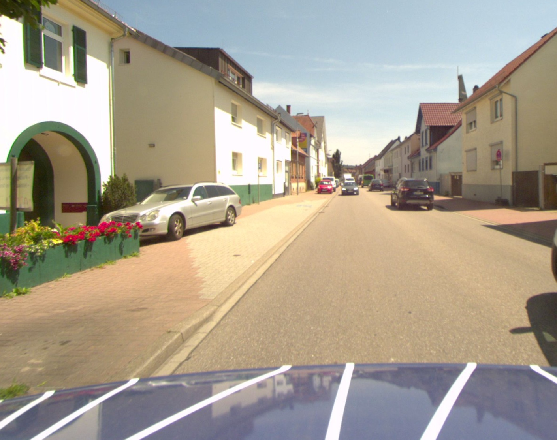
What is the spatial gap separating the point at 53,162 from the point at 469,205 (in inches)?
745

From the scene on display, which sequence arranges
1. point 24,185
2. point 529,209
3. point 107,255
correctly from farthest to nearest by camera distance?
point 529,209 > point 107,255 > point 24,185

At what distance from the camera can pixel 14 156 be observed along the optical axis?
451 inches

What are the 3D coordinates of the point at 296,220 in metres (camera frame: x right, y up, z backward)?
(0.92, 0.02, -15.43)

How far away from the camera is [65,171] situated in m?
14.6

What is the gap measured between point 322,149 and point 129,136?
168 ft

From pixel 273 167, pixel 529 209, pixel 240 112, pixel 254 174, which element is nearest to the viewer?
pixel 529 209

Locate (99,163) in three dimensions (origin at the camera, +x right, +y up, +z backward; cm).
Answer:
(-631, 217, -1464)

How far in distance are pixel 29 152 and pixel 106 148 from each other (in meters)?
2.16

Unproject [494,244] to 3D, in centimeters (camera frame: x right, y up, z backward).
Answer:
(550, -66, -835)

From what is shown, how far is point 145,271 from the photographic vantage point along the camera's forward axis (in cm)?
716

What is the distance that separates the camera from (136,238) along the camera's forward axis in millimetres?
7899

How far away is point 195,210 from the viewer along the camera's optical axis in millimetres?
10612

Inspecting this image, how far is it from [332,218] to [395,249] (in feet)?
25.6

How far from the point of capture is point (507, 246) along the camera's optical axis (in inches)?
320

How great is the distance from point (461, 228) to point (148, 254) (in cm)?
940

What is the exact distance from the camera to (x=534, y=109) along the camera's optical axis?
622 inches

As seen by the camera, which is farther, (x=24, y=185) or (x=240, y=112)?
(x=240, y=112)

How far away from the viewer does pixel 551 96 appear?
15538mm

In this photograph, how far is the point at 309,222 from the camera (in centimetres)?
1453

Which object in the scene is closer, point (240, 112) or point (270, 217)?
point (270, 217)

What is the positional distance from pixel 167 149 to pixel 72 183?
16.0ft

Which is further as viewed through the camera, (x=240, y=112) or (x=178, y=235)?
(x=240, y=112)
